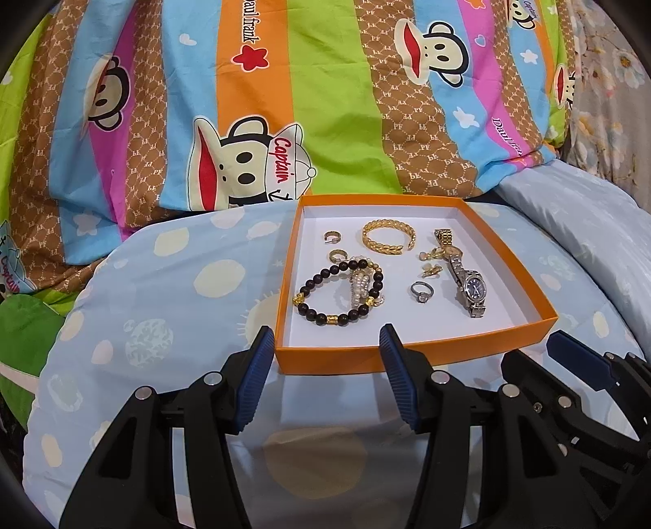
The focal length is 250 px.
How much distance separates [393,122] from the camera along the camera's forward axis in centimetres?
37.4

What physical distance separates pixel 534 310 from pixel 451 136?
1.234 ft

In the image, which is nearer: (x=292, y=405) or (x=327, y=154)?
(x=292, y=405)

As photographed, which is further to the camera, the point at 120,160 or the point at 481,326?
the point at 120,160

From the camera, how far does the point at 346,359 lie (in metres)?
0.133

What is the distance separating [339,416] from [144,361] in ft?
0.491

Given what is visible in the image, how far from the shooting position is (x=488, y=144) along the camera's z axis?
38.7cm

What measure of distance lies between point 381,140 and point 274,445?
43.7 cm

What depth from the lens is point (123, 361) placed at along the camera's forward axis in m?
0.143

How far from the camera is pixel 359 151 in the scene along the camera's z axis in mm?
383

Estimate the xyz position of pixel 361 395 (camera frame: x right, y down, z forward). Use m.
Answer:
(0.021, 0.078, 0.134)

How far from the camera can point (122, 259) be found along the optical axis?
0.250 meters

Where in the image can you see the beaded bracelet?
[338, 295]

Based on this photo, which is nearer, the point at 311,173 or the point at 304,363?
the point at 304,363

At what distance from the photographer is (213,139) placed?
0.326 meters

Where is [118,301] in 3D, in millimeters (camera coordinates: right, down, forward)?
(-215, 39, 193)

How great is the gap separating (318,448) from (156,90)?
1.916 ft

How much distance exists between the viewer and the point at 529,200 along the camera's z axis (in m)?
0.295
